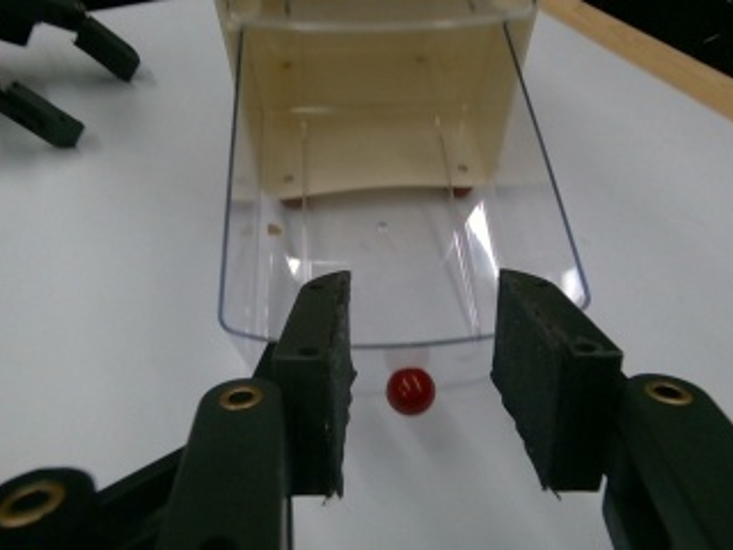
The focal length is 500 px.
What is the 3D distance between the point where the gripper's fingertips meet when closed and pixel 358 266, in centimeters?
14.0

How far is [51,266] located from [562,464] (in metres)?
0.257

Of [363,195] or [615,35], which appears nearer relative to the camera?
[363,195]

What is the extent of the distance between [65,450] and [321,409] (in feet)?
0.548

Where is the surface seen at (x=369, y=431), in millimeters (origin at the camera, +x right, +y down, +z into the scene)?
(1, 62, 197)

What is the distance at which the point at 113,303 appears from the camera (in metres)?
0.236

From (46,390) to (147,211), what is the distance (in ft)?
0.351

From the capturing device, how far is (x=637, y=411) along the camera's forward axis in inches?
2.54

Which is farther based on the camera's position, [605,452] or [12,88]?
[12,88]

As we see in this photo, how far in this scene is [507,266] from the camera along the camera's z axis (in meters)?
0.252

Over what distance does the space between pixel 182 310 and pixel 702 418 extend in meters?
0.215

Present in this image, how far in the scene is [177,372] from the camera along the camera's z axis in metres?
0.213

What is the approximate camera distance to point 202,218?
0.890 feet

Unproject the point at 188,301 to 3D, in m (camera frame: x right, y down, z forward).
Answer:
(-0.084, 0.012, 0.237)

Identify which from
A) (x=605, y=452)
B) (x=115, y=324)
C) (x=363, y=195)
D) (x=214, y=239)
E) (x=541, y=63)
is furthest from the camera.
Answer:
(x=541, y=63)

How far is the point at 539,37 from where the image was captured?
0.410 metres

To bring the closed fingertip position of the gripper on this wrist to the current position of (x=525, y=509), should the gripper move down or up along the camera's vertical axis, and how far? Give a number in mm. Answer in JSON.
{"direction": "down", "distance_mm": 77}

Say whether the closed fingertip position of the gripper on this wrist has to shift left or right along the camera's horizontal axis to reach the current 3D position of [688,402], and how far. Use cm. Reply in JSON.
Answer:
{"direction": "right", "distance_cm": 3.1}

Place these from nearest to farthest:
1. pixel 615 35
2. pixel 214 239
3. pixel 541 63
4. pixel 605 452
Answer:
pixel 605 452, pixel 214 239, pixel 541 63, pixel 615 35

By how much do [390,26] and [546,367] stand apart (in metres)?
0.164

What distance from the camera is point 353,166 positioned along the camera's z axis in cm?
27.5

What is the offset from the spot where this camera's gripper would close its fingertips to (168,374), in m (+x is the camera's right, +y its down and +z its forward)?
(-0.096, 0.034, 0.101)

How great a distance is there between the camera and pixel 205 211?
275 millimetres

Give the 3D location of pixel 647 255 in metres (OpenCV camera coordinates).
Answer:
(0.149, -0.010, 0.258)

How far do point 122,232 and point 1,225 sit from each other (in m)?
0.066

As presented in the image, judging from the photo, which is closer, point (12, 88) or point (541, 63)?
point (12, 88)

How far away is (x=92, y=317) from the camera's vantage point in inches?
9.09
